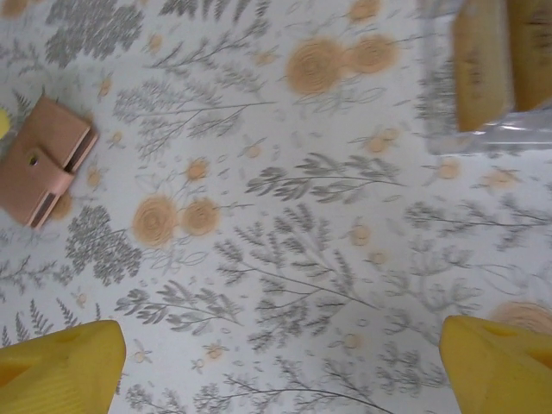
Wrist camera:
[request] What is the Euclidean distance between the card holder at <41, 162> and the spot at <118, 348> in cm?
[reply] 26.6
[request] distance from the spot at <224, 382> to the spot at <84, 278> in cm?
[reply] 14.9
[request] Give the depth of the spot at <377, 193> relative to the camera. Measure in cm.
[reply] 22.3
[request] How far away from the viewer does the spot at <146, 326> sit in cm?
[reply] 25.7
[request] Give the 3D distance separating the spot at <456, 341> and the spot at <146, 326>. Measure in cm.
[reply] 23.3
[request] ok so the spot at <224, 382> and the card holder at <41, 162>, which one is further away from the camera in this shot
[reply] card holder at <41, 162>
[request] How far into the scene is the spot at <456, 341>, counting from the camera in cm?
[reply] 8.7
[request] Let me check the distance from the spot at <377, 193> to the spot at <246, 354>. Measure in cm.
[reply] 14.1
